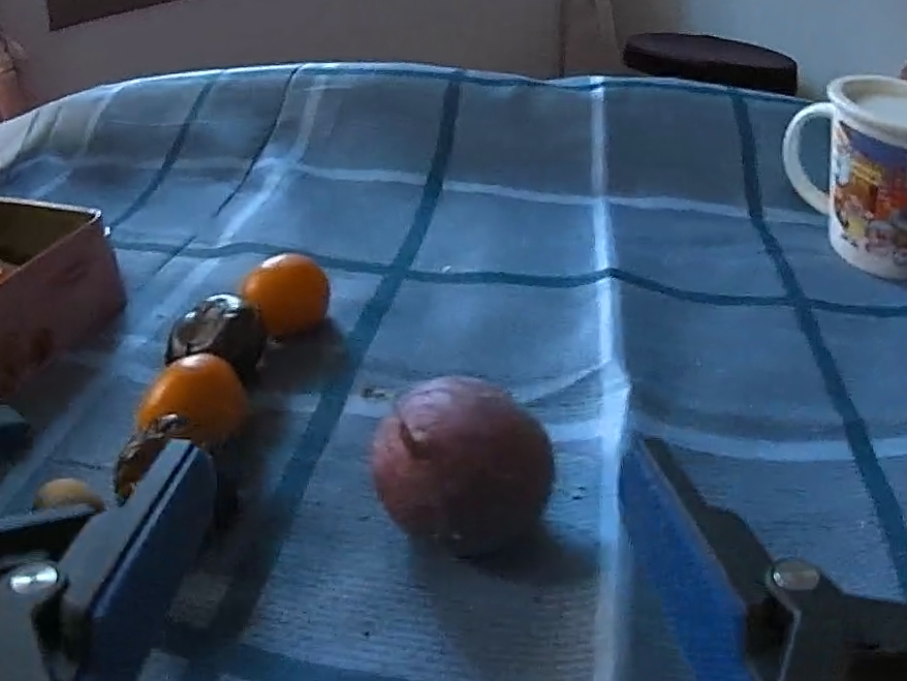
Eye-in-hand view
<question>Scanning the picture right to left like Arabic text, which would you reach first, the pink fruit at [461, 461] or the dark wrinkled fruit at [225, 326]?</question>
<answer>the pink fruit</answer>
<question>If the pink fruit at [461, 461] were stacked directly on top of the dark wrinkled fruit at [225, 326], which way would the pink fruit at [461, 461] have to shift sideways in the image: right or left?</question>
<answer>left</answer>
<question>In a list sorted by increasing x-coordinate, would an object exactly at the image centre come before or after the printed mug at [903, 140]?</question>
<answer>before</answer>
<question>In the OpenGL convention, where the camera looks down the negative z axis, which object has the more negative z value, the printed mug at [903, 140] or the pink fruit at [461, 461]?</question>
<answer>the printed mug</answer>
